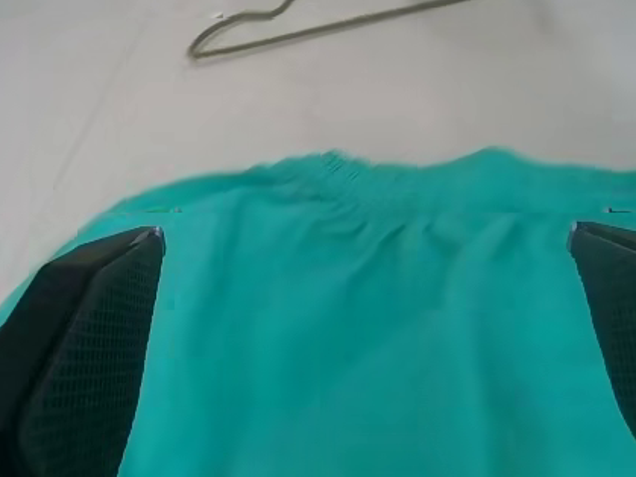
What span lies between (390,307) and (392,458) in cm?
5.3

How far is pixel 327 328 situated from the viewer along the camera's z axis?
219 mm

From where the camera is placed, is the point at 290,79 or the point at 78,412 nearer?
the point at 78,412

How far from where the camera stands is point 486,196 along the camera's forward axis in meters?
0.234

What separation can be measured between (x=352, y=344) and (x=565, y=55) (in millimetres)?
209

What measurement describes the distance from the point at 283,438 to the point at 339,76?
0.742 ft

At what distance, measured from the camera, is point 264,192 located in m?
0.248

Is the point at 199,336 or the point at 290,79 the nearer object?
the point at 199,336

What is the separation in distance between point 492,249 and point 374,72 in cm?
16.8

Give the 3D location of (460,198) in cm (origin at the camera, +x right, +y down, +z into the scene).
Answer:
(5.7, -1.6, 23.8)

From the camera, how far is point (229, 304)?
0.228 meters

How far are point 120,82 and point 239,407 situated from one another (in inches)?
11.13

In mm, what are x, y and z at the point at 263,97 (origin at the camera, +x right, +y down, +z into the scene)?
(-33, -85, 359)

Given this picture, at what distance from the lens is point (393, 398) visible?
0.197 metres

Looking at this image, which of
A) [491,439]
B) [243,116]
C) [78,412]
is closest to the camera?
[78,412]

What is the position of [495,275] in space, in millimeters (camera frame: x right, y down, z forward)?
(62, 13, 211)

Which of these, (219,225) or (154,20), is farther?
(154,20)

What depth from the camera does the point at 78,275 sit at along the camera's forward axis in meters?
0.077

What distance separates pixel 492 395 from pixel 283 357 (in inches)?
2.83

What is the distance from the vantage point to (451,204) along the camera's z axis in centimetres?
23.8

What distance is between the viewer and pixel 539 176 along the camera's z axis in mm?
230

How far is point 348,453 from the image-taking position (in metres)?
0.190

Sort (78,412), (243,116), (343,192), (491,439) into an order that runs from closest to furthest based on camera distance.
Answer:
(78,412) < (491,439) < (343,192) < (243,116)
